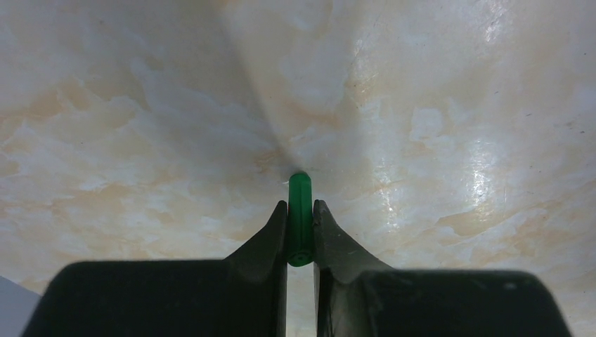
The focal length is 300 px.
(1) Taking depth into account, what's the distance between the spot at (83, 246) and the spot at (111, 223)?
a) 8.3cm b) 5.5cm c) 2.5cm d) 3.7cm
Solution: d) 3.7cm
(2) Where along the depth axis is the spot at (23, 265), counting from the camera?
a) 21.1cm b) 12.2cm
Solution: a) 21.1cm
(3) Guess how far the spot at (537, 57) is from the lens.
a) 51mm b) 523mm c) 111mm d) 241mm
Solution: c) 111mm
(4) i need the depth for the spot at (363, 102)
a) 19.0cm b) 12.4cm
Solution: b) 12.4cm
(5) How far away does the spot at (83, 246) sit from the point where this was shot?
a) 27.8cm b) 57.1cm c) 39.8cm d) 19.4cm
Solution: d) 19.4cm
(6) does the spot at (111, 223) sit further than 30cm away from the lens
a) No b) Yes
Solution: a) No
